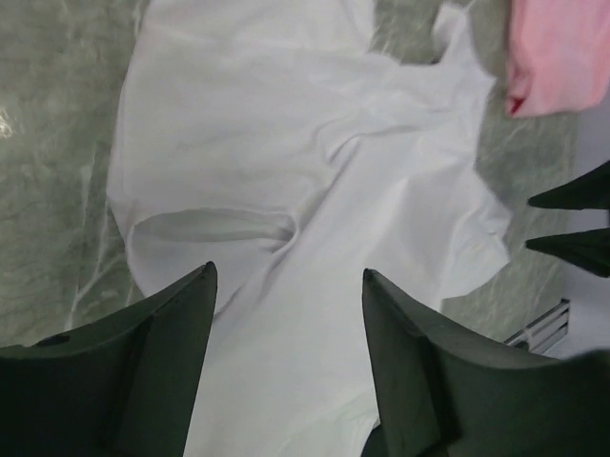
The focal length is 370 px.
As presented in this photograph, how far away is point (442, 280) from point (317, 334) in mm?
125

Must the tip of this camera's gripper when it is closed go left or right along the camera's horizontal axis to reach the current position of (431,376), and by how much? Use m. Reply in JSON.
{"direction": "right", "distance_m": 0.030}

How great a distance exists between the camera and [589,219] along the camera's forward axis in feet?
2.185

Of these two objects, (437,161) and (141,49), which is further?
(437,161)

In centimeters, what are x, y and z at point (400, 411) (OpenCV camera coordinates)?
(2.4, 4.5, 9.2)

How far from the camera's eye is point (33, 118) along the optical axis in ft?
0.635

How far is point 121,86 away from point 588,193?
437mm

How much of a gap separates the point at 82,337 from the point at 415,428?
2.89 inches

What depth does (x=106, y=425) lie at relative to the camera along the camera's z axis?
2.75 inches

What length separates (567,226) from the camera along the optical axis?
67.0 cm

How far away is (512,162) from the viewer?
1.678 feet

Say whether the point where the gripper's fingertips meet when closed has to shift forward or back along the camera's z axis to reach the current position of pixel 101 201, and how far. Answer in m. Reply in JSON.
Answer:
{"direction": "forward", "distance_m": 0.068}

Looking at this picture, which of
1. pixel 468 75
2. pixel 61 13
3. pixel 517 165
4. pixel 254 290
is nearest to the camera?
pixel 61 13

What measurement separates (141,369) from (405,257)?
0.297 m

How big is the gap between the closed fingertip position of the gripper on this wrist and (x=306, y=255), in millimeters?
165

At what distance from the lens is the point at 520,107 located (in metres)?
0.467

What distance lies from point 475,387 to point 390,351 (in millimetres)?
52

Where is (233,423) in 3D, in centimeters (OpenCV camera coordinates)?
(-5.6, 15.2, 29.3)

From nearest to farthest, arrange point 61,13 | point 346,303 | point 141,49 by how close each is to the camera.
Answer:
point 61,13, point 141,49, point 346,303

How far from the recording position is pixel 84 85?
0.672 feet

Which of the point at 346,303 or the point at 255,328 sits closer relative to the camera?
the point at 255,328

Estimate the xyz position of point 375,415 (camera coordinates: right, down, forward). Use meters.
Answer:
(0.077, 0.200, 0.400)

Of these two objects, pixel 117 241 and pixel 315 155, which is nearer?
pixel 117 241

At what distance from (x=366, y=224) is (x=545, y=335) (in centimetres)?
53.5

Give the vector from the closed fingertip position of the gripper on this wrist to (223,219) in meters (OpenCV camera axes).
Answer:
(-0.051, -0.026, 0.116)

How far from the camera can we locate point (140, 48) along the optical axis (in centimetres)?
21.9

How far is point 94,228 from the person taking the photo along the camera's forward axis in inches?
8.55
